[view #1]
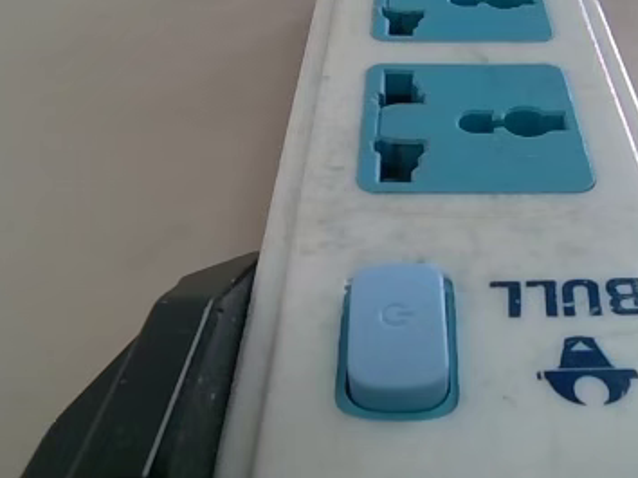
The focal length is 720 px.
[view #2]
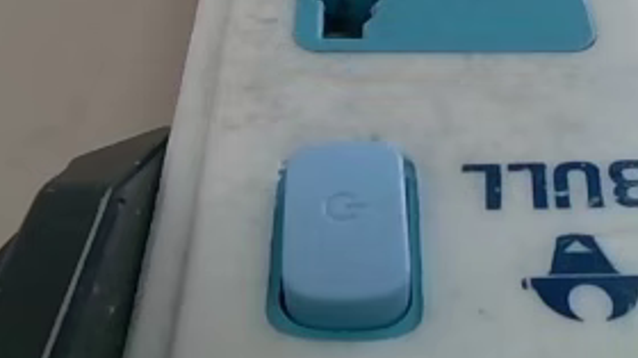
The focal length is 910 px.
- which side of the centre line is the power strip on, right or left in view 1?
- right
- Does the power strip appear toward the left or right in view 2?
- right
